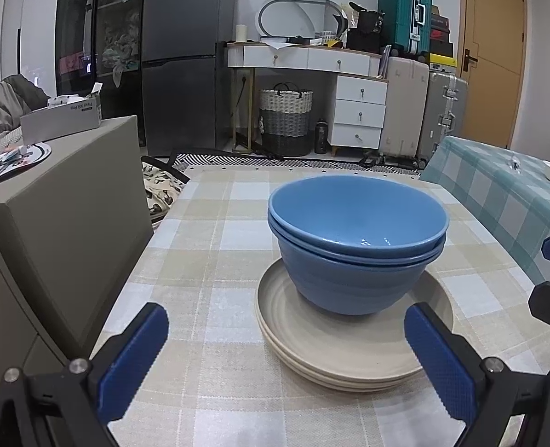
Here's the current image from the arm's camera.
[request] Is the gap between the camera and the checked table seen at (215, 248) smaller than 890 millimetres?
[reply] Yes
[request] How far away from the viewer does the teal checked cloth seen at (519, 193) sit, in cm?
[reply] 44.2 centimetres
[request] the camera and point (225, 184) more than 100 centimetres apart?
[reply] No
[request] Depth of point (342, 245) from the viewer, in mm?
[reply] 181 millimetres
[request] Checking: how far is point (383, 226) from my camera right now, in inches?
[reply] 11.8 inches
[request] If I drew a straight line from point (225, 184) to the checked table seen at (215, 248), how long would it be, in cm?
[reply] 21.1 centimetres
